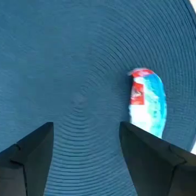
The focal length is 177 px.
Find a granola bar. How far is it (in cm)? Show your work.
Position in the image: (148, 103)
Edges: (129, 103), (166, 103)
Size in pixels = 166 - 129 = 37 px
Actual size ≈ 4.4 cm
Distance = focal length · actual size / size in pixels = 177 · 4.4 / 37 = 21.0 cm
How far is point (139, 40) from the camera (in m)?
0.22
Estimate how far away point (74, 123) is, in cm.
21.7
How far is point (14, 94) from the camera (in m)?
0.20
